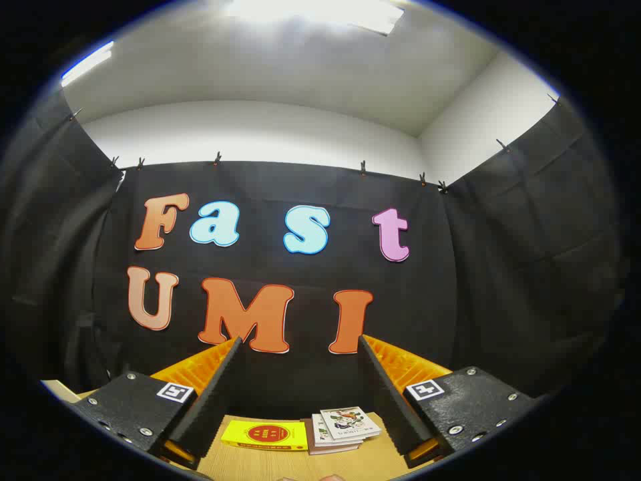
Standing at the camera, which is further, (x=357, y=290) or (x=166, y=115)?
(x=166, y=115)

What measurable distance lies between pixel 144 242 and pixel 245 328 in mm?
670

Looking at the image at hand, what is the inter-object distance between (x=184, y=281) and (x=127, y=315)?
0.418 metres

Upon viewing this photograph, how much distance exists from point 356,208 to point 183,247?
76.1 cm

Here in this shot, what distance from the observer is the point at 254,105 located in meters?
1.628

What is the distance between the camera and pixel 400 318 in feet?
2.491

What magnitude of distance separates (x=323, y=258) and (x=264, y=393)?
65.1cm

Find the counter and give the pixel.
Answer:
(267, 464)

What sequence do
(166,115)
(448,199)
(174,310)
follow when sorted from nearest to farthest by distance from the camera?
(174,310)
(448,199)
(166,115)

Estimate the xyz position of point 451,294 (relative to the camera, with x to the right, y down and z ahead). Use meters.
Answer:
(0.556, 0.249, 0.782)

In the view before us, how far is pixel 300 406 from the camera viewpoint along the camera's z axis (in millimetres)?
596

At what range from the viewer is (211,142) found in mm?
1374

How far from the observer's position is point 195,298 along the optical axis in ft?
2.386

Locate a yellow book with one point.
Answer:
(266, 435)

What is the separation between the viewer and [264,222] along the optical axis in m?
0.858

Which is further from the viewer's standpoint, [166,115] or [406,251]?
[166,115]

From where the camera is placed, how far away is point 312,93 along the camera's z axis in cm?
166.5

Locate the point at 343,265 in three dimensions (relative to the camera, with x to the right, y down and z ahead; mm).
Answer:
(88, 107, 817)

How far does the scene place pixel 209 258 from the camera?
31.20 inches
